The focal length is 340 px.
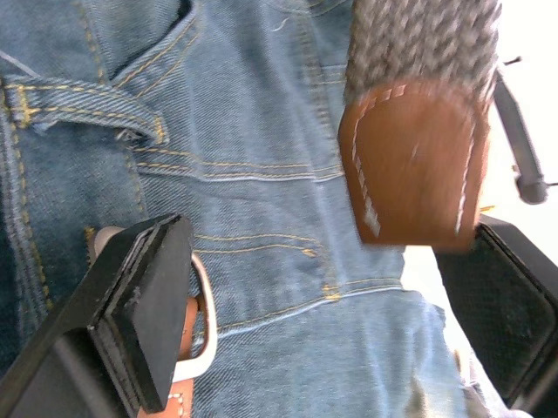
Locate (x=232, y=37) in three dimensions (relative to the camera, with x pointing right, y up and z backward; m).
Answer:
(-0.028, 0.100, -0.205)

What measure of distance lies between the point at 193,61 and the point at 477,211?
0.482 ft

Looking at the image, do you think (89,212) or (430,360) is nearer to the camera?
(89,212)

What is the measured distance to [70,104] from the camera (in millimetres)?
108

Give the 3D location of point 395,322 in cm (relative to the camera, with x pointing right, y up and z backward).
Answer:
(9.2, -9.4, -26.8)

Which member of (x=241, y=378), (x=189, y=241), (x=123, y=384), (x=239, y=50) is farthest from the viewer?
(x=239, y=50)

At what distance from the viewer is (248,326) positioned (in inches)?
6.04

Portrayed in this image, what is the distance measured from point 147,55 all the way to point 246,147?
6.8 centimetres

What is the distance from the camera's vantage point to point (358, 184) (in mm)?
82

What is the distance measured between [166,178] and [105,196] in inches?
1.04

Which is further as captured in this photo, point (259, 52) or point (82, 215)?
point (259, 52)

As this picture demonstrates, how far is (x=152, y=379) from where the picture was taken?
66 millimetres

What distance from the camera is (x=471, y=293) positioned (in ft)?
0.258

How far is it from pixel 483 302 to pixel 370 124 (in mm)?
47

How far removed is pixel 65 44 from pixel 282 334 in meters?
0.153

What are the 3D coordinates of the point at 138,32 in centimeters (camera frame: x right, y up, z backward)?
(-6.1, 7.4, -14.7)

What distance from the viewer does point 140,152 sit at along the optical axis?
0.132 meters

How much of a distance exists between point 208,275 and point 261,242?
0.038 meters

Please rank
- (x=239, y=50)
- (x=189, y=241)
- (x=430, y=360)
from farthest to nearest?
(x=430, y=360)
(x=239, y=50)
(x=189, y=241)

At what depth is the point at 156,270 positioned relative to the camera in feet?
0.239

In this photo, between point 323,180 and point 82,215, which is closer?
point 82,215

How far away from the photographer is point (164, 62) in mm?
151

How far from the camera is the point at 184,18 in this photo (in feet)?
0.543
